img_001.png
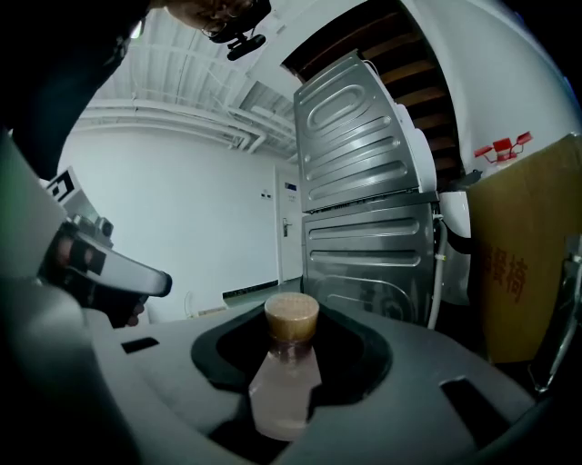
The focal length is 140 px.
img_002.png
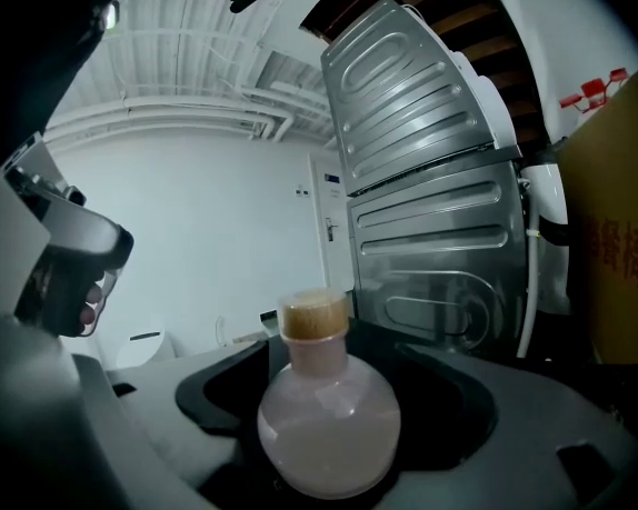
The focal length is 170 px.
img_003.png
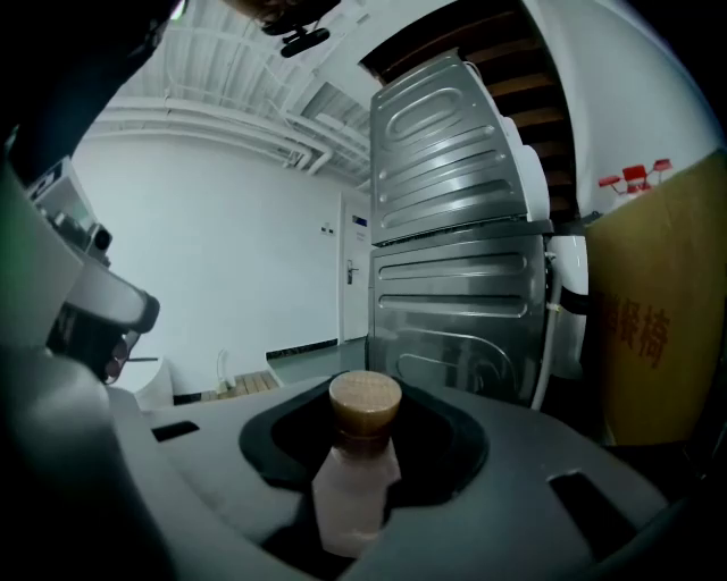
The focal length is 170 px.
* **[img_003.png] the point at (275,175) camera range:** 1604 millimeters
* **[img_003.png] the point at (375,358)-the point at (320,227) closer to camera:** the point at (375,358)
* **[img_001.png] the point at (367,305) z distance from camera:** 410 millimeters
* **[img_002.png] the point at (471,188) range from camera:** 273 millimeters
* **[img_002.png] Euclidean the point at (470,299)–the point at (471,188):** 252 millimeters
